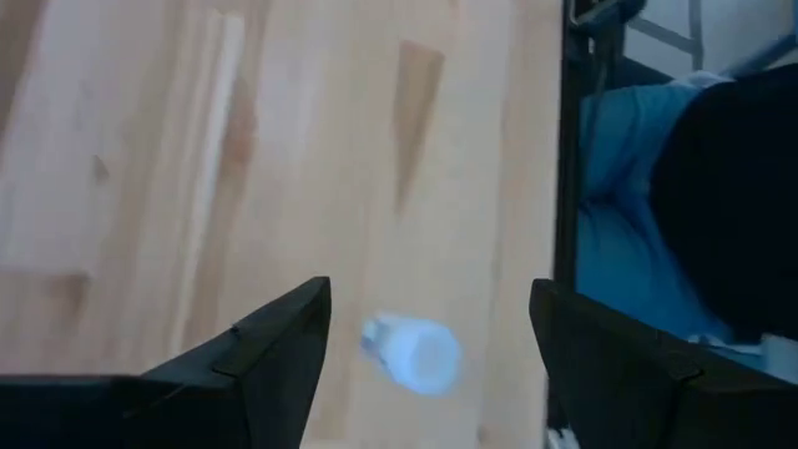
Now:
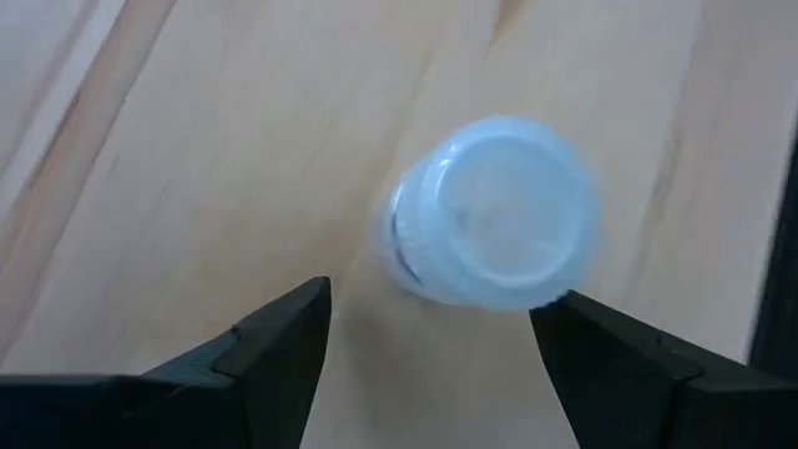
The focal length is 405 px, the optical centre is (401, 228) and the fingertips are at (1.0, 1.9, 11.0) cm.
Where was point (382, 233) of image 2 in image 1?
[369, 349]
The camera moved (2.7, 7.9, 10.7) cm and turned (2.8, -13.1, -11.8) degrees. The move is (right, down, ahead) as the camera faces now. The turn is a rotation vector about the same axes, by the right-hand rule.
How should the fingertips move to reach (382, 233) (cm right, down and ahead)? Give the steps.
In image 1: (369, 349)
Lens distortion: small
With the camera's turn undone = (369, 349) rotated by (-2.8, 13.1, 11.8) degrees = (435, 371)
Shift in y = 371 − 233 = 138 px
Pixels from centre = 371 − 228 = 143 px
Depth = (focal length × move down − pixels from centre × move ahead) / shift = (405 × 7.9 − 143 × 10.7) / 138 = (3199.5 − 1530.1) / 138 = 1669.4 / 138 = 12.1 cm
Right of the camera = (x − centre x) × depth / focal length = (382 − 401) × 12.1 / 405 = -0.6 cm
Down from the camera = (y − centre y) × depth / focal length = (233 − 228) × 12.1 / 405 = 0.1 cm
Offset = (right, down, depth) − fingertips = (-0.6, 0.1, 12.1) − (1.0, 1.9, 11.0) = (-1.6, -1.8, 1.1) cm
Would the fingertips close on that exact spot? no
